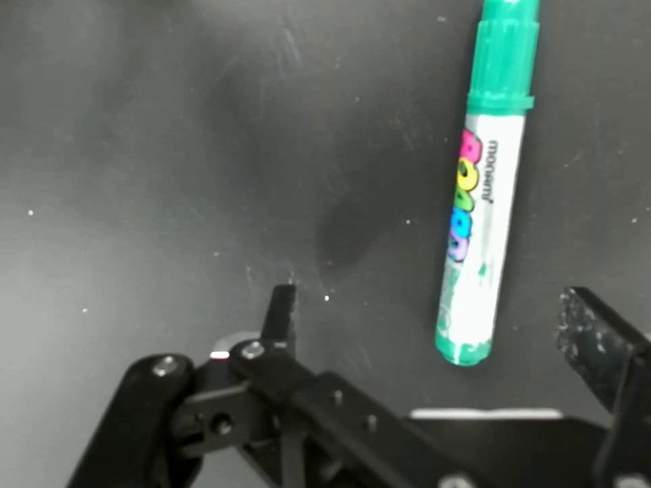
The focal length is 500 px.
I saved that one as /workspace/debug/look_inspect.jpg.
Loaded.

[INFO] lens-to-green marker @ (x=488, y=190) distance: 0.15 m.
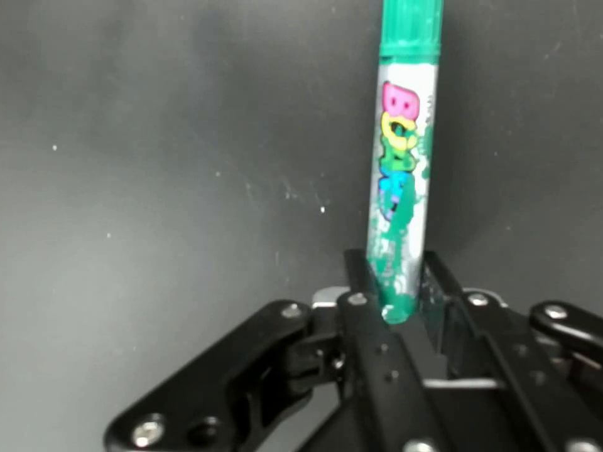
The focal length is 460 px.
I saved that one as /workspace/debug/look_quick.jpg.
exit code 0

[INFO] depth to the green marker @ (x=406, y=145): 0.14 m.
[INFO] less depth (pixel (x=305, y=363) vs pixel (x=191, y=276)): Pixel (x=305, y=363).
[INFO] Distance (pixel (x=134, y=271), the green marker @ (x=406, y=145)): 0.12 m.
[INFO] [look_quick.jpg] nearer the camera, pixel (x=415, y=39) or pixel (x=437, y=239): Pixel (x=415, y=39).
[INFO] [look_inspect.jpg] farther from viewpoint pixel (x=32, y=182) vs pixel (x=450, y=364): Pixel (x=450, y=364).
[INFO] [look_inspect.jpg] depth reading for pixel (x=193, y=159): 0.16 m.
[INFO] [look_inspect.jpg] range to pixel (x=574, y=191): 0.17 m.
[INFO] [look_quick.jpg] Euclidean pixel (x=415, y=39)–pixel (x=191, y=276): 0.13 m.
